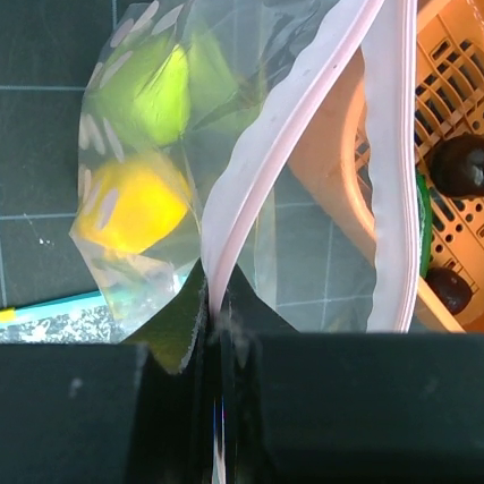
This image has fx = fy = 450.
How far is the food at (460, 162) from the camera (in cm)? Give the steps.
True size ≈ 5.9 cm
Endpoints: (452, 138), (473, 196)
Size in pixels = sqrt((473 - 452)^2 + (196 - 138)^2) = 62 px
Distance from the camera = focal length * true size / size in pixels = 450 * 5.9 / 62 = 42.8 cm
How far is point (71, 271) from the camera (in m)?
0.403
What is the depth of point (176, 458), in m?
0.057
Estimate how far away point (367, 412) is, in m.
0.031
